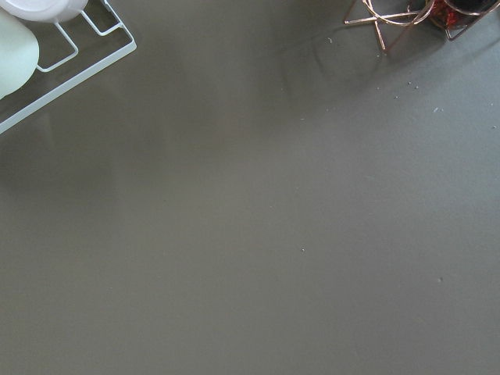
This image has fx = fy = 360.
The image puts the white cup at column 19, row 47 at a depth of 0.29 m.
